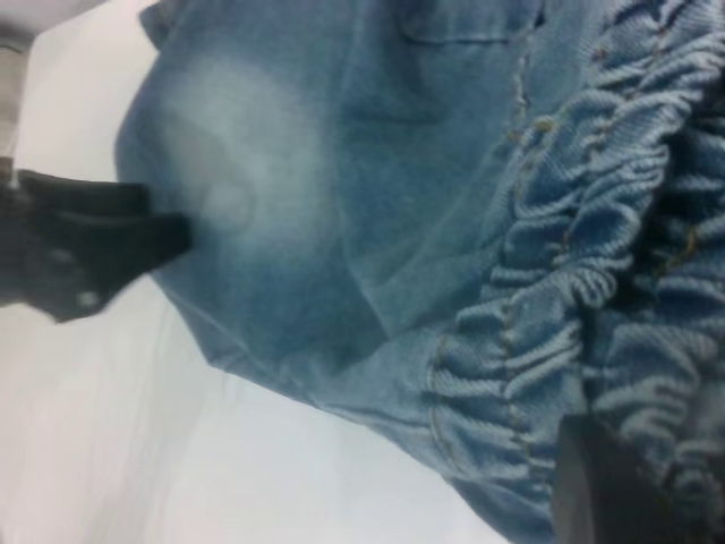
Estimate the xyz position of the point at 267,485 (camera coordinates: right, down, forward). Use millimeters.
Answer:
(-53, 123, 409)

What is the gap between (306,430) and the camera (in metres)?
0.393

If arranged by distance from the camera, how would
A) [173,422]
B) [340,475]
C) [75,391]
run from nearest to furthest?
1. [340,475]
2. [173,422]
3. [75,391]

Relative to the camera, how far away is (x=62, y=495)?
61.0 centimetres

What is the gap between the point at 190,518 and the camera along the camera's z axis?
1.498 ft

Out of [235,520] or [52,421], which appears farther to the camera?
[52,421]

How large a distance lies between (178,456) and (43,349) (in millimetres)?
287

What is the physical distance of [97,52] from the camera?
27.27 inches

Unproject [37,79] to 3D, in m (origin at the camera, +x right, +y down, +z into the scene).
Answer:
(-0.371, -0.231, 0.810)

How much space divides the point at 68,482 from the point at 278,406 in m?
0.299

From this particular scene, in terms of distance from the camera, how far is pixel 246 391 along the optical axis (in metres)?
0.435

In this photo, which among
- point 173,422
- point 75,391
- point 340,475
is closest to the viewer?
point 340,475

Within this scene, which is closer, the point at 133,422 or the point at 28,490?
the point at 133,422

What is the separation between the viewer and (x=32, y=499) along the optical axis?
0.669 meters

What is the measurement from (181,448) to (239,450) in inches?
2.61

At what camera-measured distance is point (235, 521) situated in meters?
0.422

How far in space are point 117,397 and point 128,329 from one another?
5.5 cm

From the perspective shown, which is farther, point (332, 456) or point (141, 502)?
point (141, 502)

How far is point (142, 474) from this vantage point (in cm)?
51.2

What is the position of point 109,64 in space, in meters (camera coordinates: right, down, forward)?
(-0.239, -0.207, 0.671)

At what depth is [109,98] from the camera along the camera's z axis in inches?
26.04

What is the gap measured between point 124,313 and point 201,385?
0.461 ft

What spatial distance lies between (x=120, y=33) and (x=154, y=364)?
0.337 metres
